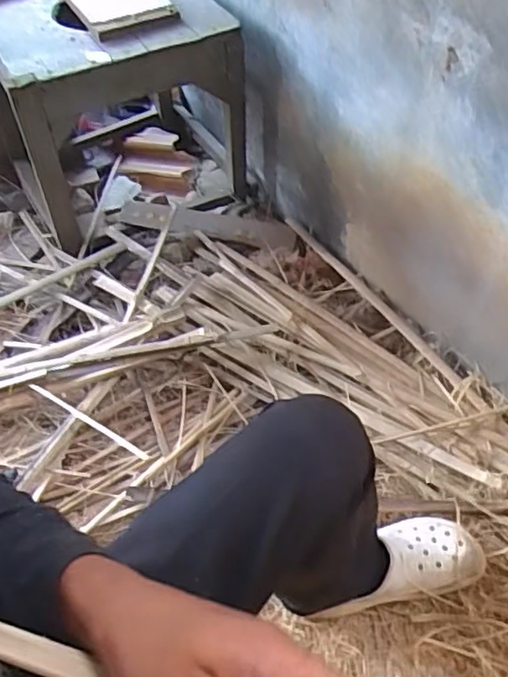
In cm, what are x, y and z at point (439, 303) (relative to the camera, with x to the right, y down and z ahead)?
(31.3, -5.9, 107.4)

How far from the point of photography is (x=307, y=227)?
1.36 meters

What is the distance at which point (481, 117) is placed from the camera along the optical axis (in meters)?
0.82

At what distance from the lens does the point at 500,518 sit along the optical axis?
88.0cm

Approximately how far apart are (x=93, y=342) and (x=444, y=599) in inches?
26.93

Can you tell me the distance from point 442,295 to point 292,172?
454mm

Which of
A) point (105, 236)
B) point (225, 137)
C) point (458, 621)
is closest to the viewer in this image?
point (458, 621)

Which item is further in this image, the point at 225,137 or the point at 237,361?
the point at 225,137

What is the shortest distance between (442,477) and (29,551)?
2.299 ft

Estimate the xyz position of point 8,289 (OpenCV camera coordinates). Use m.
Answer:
(-0.491, -0.097, 1.272)

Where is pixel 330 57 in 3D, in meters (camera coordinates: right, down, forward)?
(0.123, -0.450, 1.022)

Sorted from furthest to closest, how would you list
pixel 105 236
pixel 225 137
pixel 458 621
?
1. pixel 225 137
2. pixel 105 236
3. pixel 458 621

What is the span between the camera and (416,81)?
0.89 meters

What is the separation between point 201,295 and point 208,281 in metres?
0.04

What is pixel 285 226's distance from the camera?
1.35 m

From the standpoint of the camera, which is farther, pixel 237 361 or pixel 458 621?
pixel 237 361

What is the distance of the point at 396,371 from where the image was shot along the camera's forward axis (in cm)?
107.3

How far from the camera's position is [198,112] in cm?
150.8

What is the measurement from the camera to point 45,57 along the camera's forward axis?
108.1 centimetres

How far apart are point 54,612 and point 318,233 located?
1.09 meters

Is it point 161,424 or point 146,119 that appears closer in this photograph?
point 161,424

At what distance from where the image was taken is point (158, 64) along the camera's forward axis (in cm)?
114.8

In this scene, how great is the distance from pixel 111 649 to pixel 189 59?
3.465ft
